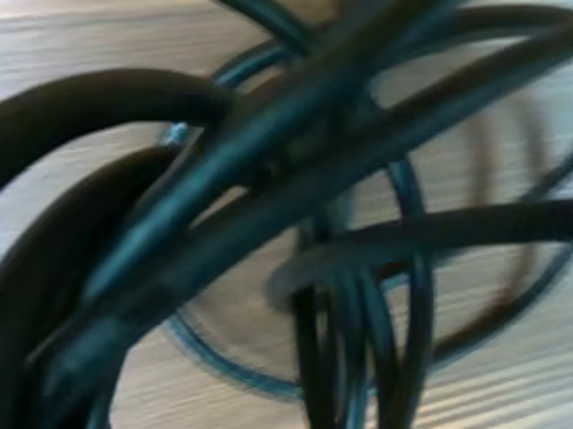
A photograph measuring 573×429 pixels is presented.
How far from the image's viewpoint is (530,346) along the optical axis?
0.707 feet

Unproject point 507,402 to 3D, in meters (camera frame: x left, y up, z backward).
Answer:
(-0.074, -0.064, -0.223)

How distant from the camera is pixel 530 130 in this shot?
18.4 centimetres

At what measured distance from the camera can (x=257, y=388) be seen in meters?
0.20

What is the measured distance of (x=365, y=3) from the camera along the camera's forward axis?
0.16 meters

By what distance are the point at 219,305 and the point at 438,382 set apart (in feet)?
0.25

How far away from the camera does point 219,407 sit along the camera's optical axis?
199 millimetres

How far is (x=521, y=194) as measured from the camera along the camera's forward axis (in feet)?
0.63

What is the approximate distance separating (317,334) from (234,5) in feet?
0.28

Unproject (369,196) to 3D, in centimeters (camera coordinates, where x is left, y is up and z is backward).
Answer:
(-2.3, 0.5, -18.5)

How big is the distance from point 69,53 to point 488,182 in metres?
0.11

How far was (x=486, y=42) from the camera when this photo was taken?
6.80 inches

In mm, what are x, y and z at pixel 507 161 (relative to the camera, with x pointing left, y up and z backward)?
(-63, 15, -187)

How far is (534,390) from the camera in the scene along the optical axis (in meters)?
0.22

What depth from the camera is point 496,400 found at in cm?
22.1
